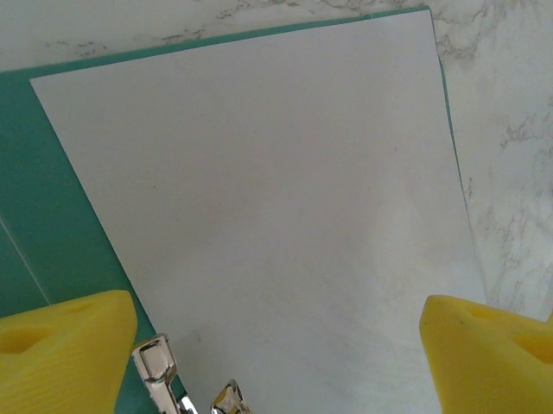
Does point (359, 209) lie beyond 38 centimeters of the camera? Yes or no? no
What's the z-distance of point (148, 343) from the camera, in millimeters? In this image, the depth of point (148, 343) is roughly 99 millimeters.
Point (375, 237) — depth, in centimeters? Measured from the camera, point (375, 237) is 17.3 centimeters away.
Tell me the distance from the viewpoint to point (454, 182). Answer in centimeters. Along the camera's viewing axis, point (454, 182) is 22.6 centimeters out.
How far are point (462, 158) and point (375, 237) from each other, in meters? The real-world distance between point (462, 158) and point (375, 237) is approximately 0.111 meters.
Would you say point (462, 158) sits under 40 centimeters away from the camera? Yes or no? yes
